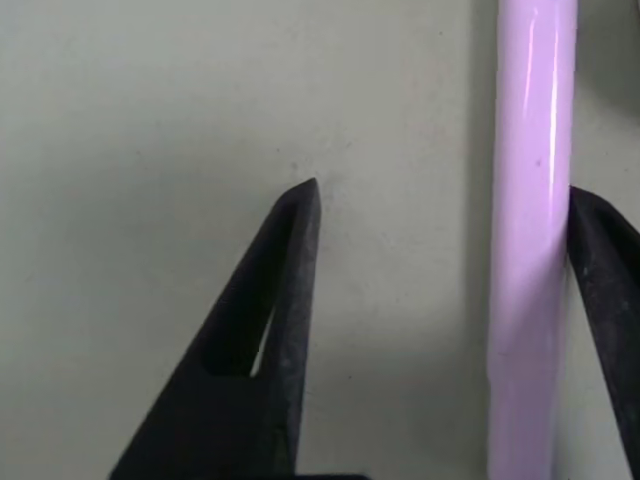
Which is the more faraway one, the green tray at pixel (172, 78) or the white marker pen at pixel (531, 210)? green tray
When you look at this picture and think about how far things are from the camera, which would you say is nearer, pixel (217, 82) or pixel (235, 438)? pixel (235, 438)
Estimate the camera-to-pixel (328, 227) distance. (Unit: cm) 13.6
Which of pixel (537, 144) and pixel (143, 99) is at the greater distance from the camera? pixel (143, 99)
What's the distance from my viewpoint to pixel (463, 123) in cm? 12.6
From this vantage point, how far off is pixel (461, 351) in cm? 13.1
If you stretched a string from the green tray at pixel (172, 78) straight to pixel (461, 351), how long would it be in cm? 9.5
